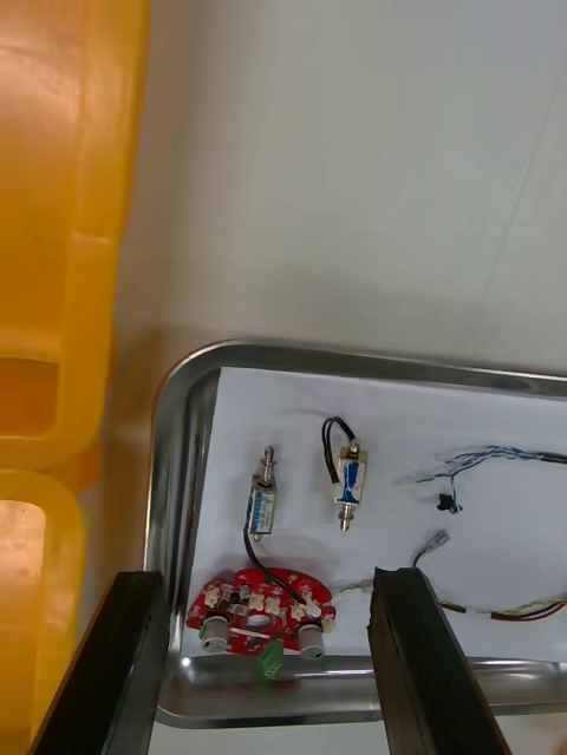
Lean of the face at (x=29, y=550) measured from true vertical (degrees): 90
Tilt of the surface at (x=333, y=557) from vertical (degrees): 90
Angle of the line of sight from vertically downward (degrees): 23
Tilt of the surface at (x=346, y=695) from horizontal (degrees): 73
